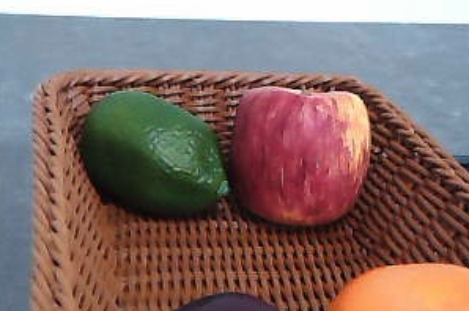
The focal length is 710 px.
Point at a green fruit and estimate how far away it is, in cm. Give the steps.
Pixel: (150, 153)
Endpoints: (85, 123), (226, 193)
Size in the image = sqrt((226 - 85)^2 + (193 - 123)^2) = 157 px
Actual size: about 8.0 cm
Depth = focal length * actual size / size in the image = 710 * 8.0 / 157 = 36.2 cm
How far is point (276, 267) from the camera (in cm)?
35.0
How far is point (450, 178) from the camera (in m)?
0.33
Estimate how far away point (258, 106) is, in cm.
34.9
